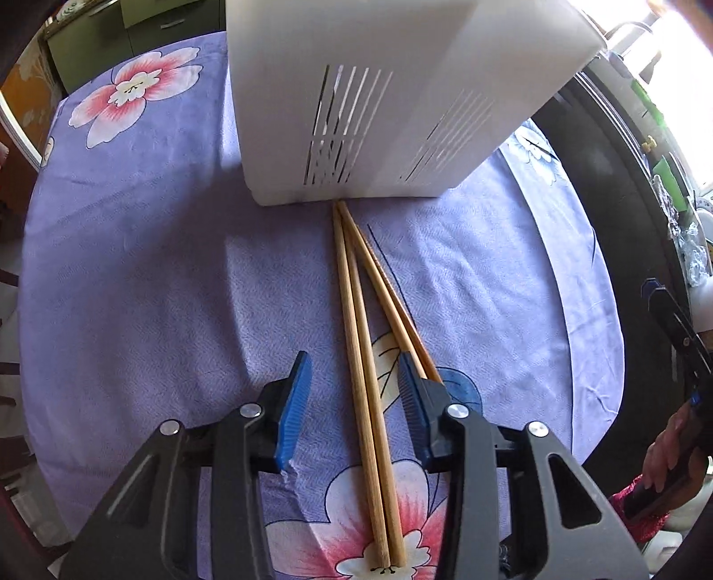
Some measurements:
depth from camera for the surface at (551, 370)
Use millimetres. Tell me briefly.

The z-distance from the camera to the surface at (551, 370) is 175 mm.

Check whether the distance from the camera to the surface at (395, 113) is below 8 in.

yep

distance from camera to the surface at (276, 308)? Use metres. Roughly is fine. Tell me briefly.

The distance between the lens and the surface at (276, 308) is 0.14 m.

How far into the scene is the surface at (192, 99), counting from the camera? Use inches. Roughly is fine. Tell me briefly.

The surface at (192, 99) has a depth from the camera of 6 in.

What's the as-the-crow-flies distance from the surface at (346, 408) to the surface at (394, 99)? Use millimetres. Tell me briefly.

The surface at (394, 99) lies at a distance from the surface at (346, 408) of about 144 mm.

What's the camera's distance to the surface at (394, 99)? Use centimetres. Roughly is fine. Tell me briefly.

From where the picture was taken, the surface at (394, 99) is about 8 cm away.

